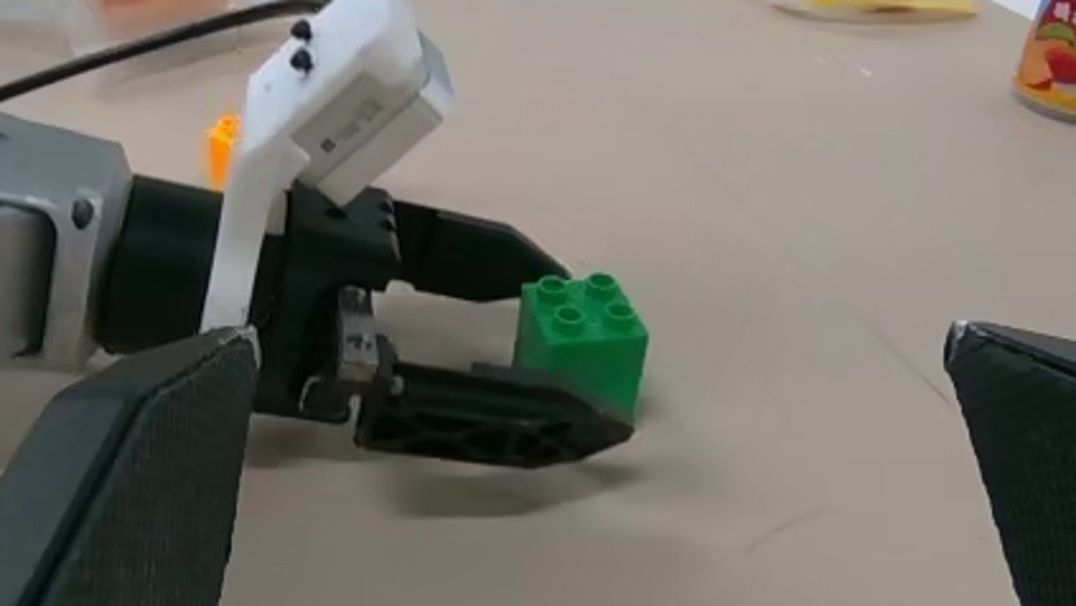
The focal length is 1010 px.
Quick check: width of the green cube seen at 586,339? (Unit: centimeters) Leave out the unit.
3.7
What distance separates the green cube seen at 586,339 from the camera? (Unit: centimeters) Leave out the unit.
27.5
